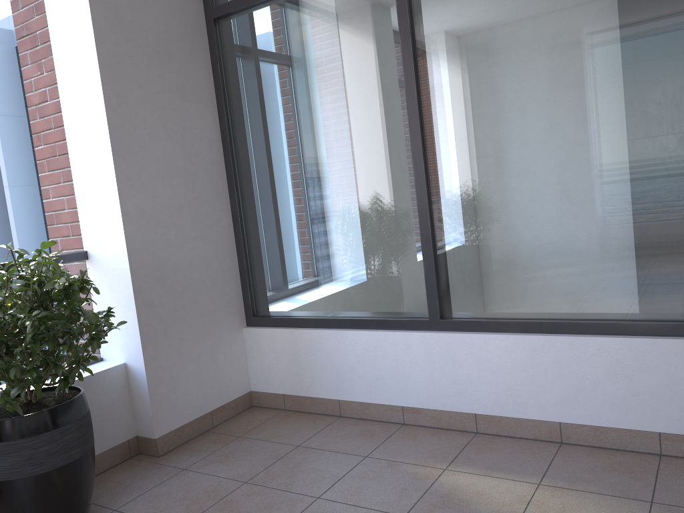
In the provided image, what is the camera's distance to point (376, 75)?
2994 mm

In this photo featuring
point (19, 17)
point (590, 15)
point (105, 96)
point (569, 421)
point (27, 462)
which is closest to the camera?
point (27, 462)

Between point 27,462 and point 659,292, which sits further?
point 659,292

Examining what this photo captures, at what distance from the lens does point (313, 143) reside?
10.7 feet

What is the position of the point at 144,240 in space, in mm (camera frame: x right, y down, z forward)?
(-1021, -85, 3063)

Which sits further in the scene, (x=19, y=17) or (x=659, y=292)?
(x=19, y=17)

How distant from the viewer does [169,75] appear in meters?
3.26

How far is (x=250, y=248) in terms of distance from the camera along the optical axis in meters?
3.61

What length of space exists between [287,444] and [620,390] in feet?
5.27

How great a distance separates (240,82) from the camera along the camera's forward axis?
11.4 feet

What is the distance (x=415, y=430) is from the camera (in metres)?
3.03

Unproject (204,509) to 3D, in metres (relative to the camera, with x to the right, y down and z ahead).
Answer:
(-0.57, 1.06, 2.48)

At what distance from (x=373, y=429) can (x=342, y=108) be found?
170cm

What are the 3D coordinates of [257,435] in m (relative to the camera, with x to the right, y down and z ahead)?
(-0.46, 0.97, 3.21)

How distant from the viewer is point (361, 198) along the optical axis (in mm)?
3143

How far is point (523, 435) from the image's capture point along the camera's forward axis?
110 inches

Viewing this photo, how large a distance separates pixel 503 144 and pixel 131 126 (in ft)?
6.07

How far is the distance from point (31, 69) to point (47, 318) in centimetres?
159

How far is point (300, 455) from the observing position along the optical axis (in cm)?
289

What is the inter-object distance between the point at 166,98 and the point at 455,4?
159 cm

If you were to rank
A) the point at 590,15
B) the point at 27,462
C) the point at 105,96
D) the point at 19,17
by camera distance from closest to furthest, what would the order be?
1. the point at 27,462
2. the point at 590,15
3. the point at 105,96
4. the point at 19,17

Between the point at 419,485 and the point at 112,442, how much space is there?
62.7 inches

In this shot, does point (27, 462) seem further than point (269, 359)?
No
